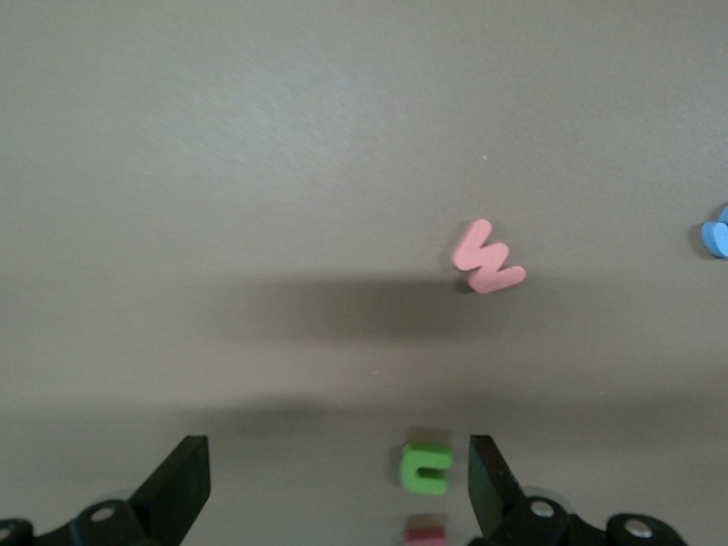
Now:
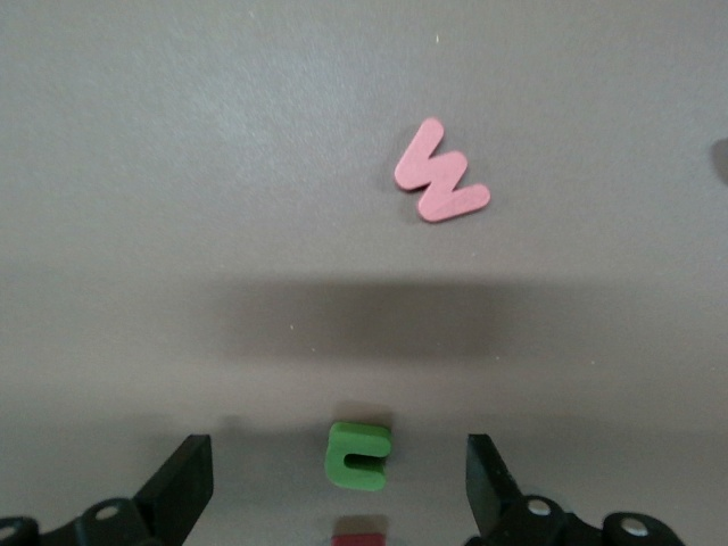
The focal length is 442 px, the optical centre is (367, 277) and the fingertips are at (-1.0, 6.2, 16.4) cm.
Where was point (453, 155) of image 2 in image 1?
[498, 245]
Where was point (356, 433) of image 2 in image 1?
[425, 451]
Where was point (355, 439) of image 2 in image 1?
[424, 456]
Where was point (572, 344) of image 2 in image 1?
[587, 378]
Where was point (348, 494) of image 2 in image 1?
[417, 497]
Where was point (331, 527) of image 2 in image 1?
[404, 523]
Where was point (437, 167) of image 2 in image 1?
[486, 255]
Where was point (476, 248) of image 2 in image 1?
[514, 310]
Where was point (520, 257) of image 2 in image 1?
[547, 317]
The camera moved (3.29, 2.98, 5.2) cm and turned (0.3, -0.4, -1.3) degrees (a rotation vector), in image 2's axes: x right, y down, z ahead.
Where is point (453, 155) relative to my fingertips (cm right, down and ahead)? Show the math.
In image 1: (498, 245)
Lens distortion: small
Corrected for the turn = (498, 245) rotated by (-0.3, 0.4, 1.3) degrees = (502, 250)
Disparity in y = 250 - 155 = 95 px
Pixels from centre = 250 - 277 = -27 px
Depth = (focal length * move down - pixels from centre * move ahead) / disparity = (442 * 2.98 - (-27) * 5.2) / 95 = (1317.16 - (-140.4)) / 95 = 1457.56 / 95 = 15.3 cm
Right of the camera = (x - centre x) * depth / focal length = (453 - 367) * 15.3 / 442 = 3.0 cm
Down from the camera = (y - centre y) * depth / focal length = (155 - 277) * 15.3 / 442 = -4.2 cm
From the fingertips = (right, down, depth) - fingertips = (3.0, -4.2, 15.3) - (-1.0, 6.2, 16.4) = (4.0, -10.4, -1.1) cm
Would the fingertips close on that exact spot? no
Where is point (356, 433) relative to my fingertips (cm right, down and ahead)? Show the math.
In image 1: (425, 451)
Lens distortion: small
Corrected for the turn = (425, 451) rotated by (-0.3, 0.4, 1.3) degrees = (424, 455)
Disparity in x = 424 - 356 = 68 px
Pixels from centre = 424 - 367 = 57 px
Depth = (focal length * move right - pixels from centre * move ahead) / disparity = (442 * 3.29 - 57 * 5.2) / 68 = (1454.18 - 296.4) / 68 = 1157.78 / 68 = 17.0 cm
Right of the camera = (x - centre x) * depth / focal length = (356 - 367) * 17.0 / 442 = -0.4 cm
Down from the camera = (y - centre y) * depth / focal length = (433 - 277) * 17.0 / 442 = 6.0 cm
From the fingertips = (right, down, depth) - fingertips = (-0.4, 6.0, 17.0) - (-1.0, 6.2, 16.4) = (0.6, -0.2, 0.6) cm
Would the fingertips close on that exact spot? yes
